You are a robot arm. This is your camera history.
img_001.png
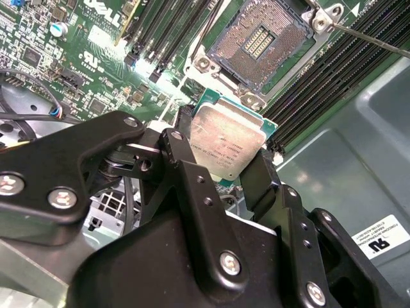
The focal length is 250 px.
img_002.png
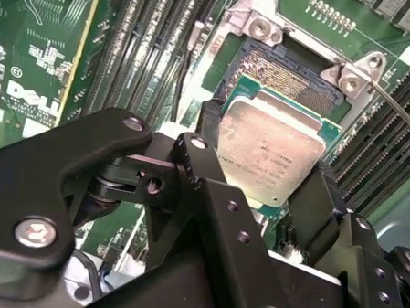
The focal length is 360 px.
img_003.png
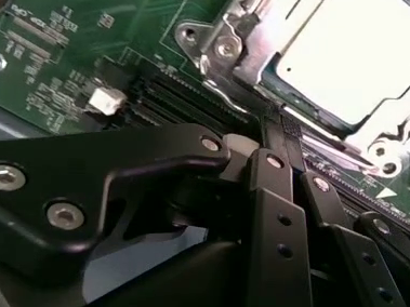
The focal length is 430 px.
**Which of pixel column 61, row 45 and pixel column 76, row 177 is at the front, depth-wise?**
pixel column 76, row 177

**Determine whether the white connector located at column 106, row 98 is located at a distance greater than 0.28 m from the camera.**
no

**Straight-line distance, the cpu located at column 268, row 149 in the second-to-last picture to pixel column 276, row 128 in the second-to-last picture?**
0.010 m

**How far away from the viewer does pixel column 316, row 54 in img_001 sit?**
0.186 m

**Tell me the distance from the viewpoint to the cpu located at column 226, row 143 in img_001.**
0.145 m

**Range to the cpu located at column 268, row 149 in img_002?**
0.143 m

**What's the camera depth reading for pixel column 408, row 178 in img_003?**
0.169 m

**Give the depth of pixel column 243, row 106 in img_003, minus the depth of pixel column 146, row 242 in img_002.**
-0.065 m

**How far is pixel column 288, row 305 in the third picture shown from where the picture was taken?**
0.070 m

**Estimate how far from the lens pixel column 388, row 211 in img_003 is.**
0.177 m

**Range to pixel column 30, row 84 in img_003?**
0.160 m

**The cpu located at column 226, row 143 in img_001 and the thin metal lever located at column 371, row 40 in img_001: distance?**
0.097 m

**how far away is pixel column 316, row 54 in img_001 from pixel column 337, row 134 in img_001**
0.064 m

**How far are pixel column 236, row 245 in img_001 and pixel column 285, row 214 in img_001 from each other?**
0.038 m

